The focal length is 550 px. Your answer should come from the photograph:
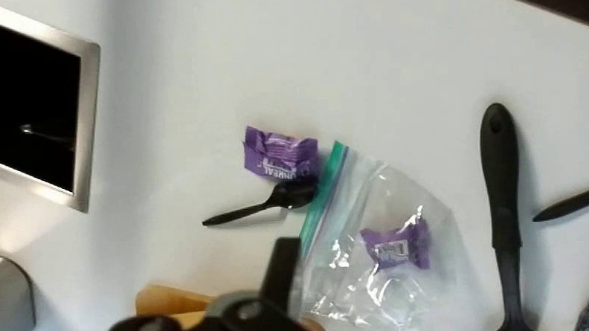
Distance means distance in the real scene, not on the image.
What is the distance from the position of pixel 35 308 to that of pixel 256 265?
1.047 ft

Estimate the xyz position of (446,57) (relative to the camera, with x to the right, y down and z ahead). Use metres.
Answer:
(0.121, -0.086, 0.431)

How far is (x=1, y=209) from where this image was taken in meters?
0.657

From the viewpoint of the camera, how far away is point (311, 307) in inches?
21.55

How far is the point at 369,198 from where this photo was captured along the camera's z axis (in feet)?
1.620

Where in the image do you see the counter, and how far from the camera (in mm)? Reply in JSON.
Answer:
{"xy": [221, 28], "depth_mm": 487}

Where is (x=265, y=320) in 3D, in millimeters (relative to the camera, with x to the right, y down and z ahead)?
(-6, 32, 111)

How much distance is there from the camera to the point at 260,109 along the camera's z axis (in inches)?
19.76

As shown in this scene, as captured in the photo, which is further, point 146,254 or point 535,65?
point 146,254

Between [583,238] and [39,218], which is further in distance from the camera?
[39,218]

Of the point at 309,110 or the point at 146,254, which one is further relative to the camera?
the point at 146,254

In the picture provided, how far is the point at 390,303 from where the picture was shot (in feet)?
1.609

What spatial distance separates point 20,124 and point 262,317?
569 millimetres

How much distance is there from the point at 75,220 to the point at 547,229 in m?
0.492

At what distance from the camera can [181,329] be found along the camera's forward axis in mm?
109

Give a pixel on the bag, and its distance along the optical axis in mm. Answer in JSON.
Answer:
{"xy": [382, 296], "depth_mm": 490}

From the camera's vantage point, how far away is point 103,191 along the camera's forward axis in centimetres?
60.0

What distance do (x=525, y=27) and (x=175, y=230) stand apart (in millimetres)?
390

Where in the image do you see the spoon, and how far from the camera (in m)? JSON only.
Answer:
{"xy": [506, 233], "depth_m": 0.431}

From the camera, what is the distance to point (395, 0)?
1.411ft
